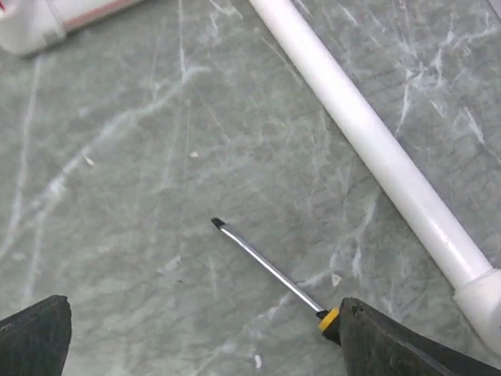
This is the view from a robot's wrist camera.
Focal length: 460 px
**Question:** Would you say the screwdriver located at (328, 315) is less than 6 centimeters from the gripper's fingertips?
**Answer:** Nope.

